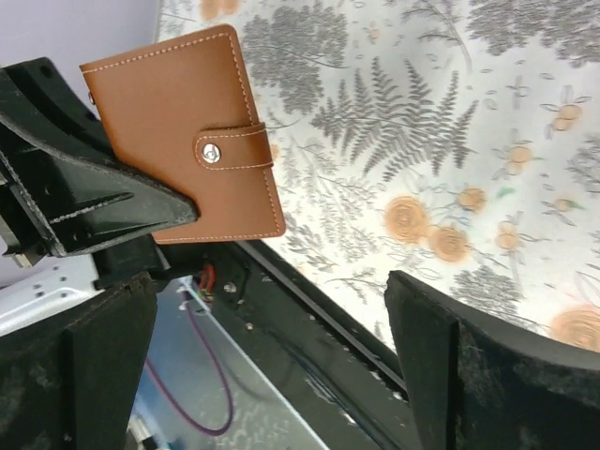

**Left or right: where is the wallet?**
left

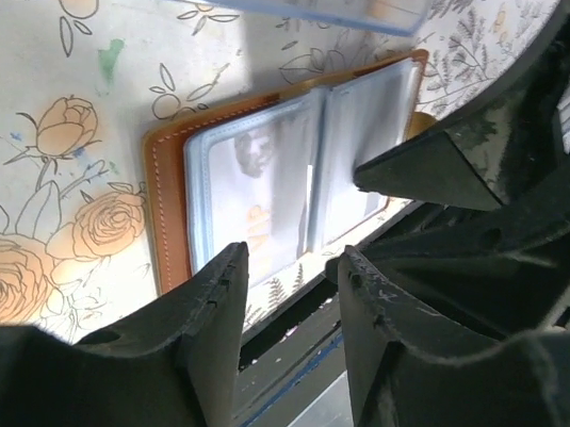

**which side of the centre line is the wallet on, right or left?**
left

